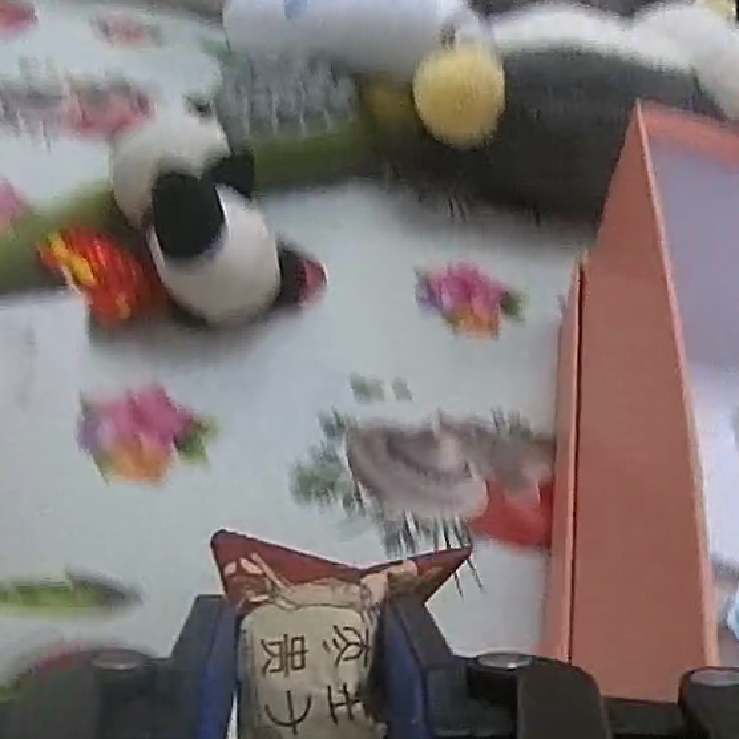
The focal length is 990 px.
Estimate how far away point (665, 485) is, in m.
0.234
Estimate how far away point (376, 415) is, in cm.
41.1
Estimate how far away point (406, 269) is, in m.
0.498
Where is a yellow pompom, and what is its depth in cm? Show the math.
Location: (457, 91)
Edges: (458, 45), (458, 146)
Span in pixels = 146 - 45 = 101 px
Physical span ≈ 5.3 cm
Depth = focal length * physical span / span in pixels = 990 * 5.3 / 101 = 52.0 cm
